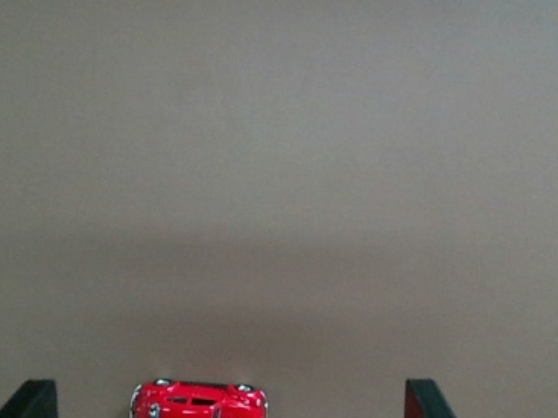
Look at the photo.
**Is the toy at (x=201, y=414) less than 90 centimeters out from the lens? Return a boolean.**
true

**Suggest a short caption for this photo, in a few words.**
Red toy car between gripper fingers

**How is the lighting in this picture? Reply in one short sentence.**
The lighting is dim and soft, with a faint shadow across the surface.

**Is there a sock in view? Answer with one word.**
No

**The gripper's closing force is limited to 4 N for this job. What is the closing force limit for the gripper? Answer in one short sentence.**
The closing force limit is 4 N.

